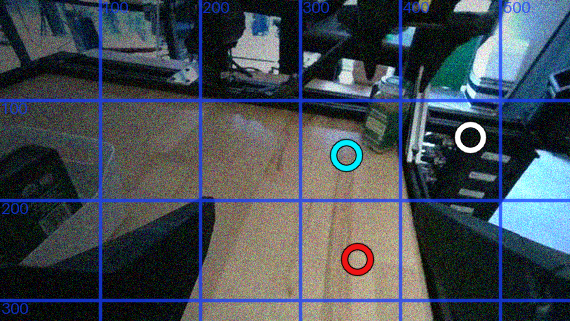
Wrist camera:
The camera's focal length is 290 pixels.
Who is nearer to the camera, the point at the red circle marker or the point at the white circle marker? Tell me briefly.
The closer one is the point at the red circle marker.
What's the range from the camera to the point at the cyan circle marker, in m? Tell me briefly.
Somewhere near 0.432 metres.
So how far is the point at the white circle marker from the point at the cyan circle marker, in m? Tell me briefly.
Roughly 0.237 metres.
